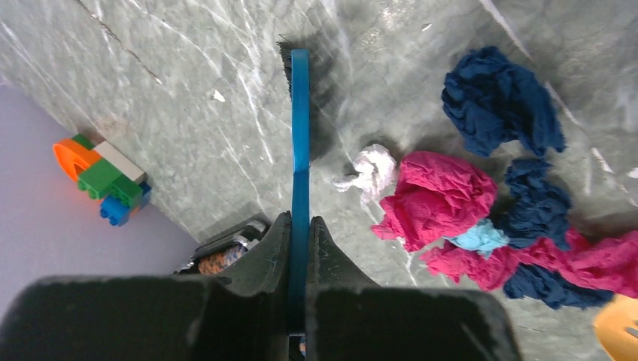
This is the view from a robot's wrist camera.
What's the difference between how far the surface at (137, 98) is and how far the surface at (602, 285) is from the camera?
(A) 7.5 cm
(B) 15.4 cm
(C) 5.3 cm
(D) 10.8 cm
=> B
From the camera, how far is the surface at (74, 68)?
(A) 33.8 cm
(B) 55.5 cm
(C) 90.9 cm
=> A
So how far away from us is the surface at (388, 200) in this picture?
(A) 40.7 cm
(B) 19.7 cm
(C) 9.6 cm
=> B
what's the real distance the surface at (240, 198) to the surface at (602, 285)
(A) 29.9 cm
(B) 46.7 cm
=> A
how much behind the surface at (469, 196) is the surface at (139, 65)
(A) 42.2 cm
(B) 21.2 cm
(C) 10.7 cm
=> C
